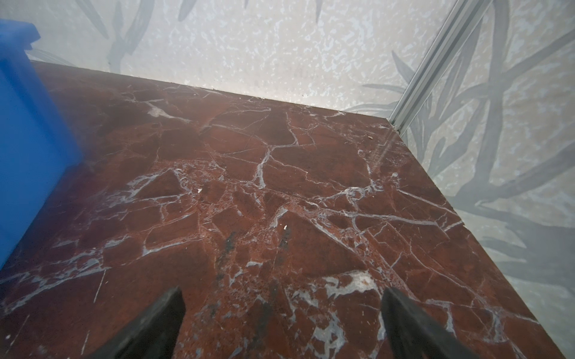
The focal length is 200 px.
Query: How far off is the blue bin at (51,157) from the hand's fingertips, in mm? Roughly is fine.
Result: 249 millimetres
